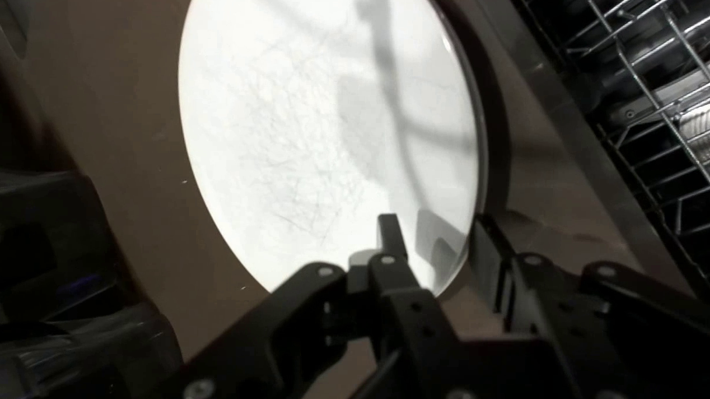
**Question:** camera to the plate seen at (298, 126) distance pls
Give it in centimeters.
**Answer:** 23.5

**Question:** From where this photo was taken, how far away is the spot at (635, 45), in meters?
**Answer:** 0.385

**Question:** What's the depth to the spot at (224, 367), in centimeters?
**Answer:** 8.6

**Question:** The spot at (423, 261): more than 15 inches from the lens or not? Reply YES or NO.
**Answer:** NO

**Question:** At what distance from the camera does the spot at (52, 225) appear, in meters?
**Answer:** 0.472

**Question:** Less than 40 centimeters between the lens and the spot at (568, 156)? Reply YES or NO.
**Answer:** YES

